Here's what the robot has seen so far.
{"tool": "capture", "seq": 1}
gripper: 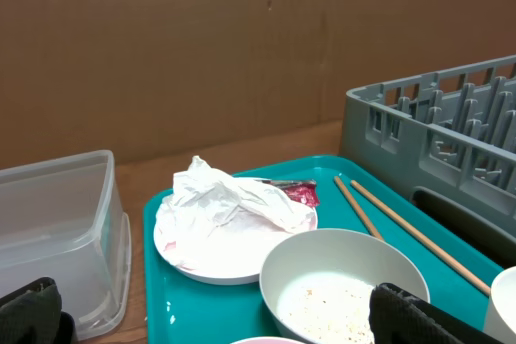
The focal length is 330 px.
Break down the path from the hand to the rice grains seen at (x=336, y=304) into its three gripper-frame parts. Right by 0.099 meters, down by 0.138 meters, forward by 0.125 meters
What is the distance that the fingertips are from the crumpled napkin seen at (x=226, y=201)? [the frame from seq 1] 0.242 meters
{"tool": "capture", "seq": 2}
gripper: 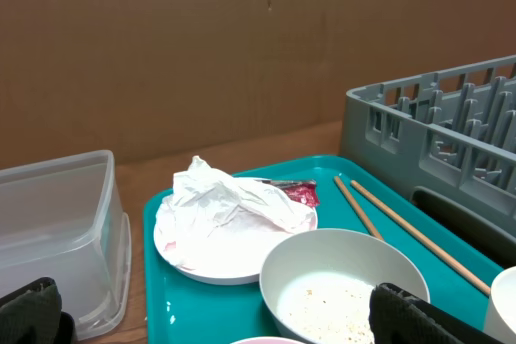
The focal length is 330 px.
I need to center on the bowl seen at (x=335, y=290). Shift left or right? Right
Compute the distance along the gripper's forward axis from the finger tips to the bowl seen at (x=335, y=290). 0.140 meters
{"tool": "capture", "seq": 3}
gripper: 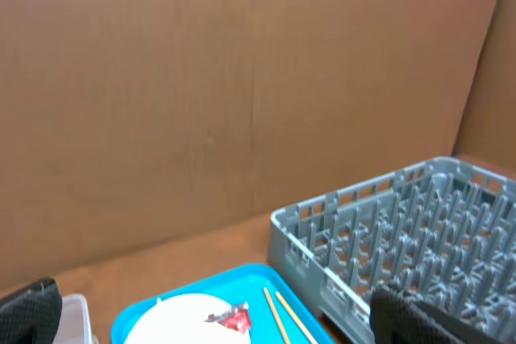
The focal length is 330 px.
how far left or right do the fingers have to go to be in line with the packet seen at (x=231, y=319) Right by 0.021 meters
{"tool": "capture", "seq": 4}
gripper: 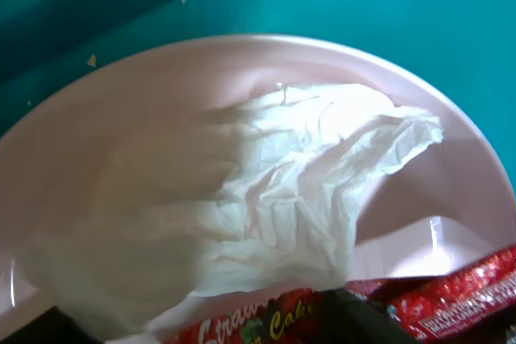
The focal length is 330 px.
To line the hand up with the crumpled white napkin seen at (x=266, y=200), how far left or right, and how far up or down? Right by 0.015 meters, up by 0.025 meters
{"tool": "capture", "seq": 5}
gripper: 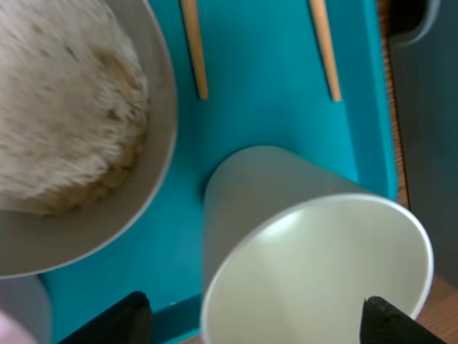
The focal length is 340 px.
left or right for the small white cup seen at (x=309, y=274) Right
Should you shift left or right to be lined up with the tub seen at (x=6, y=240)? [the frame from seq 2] Left
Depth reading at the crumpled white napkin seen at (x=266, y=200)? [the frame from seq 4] 0.095 meters
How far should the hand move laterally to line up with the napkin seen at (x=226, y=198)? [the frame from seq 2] Right by 0.009 meters
